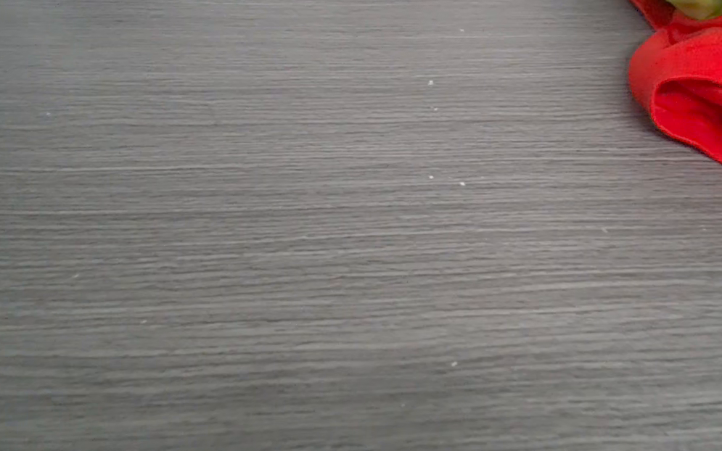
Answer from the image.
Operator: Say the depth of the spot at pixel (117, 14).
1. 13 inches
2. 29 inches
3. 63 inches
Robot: 1. 13 inches
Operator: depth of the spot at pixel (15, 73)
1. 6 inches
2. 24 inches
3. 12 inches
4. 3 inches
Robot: 3. 12 inches
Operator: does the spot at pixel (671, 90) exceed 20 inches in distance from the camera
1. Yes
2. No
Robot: 2. No
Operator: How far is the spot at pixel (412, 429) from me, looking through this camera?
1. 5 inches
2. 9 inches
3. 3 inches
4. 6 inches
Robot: 4. 6 inches
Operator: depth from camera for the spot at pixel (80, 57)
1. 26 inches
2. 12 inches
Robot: 2. 12 inches
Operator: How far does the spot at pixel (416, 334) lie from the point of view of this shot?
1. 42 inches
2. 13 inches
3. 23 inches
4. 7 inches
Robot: 4. 7 inches
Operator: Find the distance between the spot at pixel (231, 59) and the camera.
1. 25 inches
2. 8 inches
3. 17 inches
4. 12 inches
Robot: 4. 12 inches
